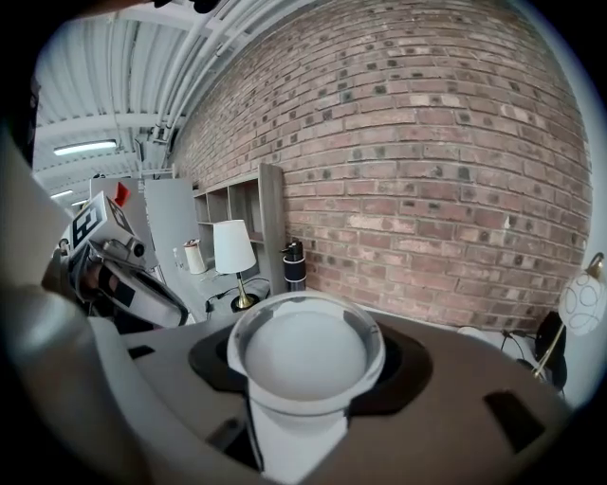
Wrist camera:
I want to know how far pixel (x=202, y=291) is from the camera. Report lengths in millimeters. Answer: 676
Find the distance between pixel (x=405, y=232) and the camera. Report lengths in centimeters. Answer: 40.7
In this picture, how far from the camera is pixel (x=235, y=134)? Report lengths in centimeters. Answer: 76.3
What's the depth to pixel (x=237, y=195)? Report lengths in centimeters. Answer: 70.6
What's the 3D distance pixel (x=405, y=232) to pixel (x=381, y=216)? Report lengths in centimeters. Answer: 9.3
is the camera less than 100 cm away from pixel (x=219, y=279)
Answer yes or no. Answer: Yes.
